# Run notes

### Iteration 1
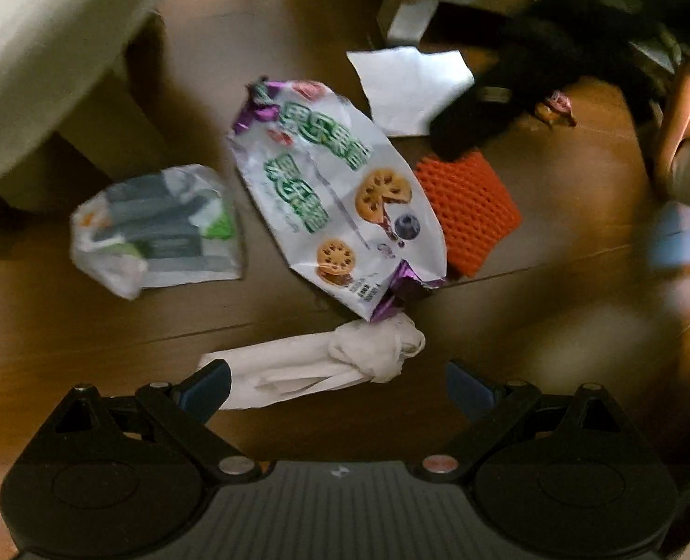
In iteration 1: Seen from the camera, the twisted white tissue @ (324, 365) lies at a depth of 23 centimetres.

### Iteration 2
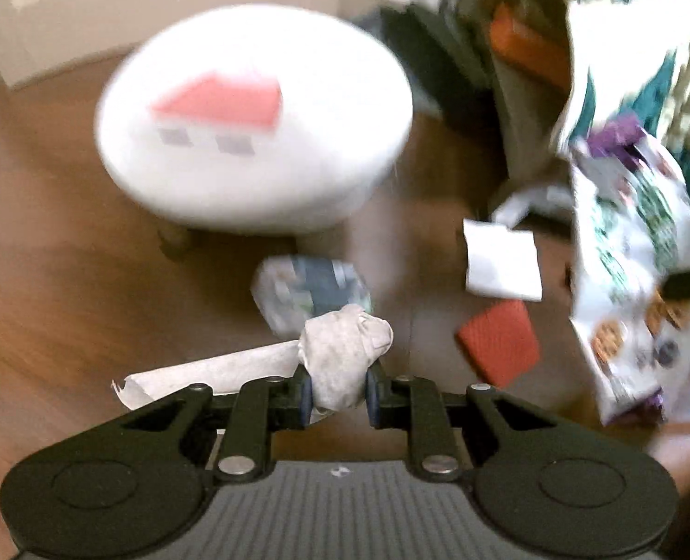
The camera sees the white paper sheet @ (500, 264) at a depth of 43 centimetres.
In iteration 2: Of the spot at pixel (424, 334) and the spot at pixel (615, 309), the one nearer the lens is the spot at pixel (615, 309).
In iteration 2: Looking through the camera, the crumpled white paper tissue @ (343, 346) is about 13 centimetres away.
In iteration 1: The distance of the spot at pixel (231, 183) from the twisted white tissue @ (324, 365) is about 15 centimetres.
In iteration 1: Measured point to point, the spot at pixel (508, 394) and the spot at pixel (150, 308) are 23 centimetres apart.
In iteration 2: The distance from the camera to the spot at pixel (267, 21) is 29 centimetres.
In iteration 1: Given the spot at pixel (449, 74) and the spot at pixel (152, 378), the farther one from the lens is the spot at pixel (449, 74).
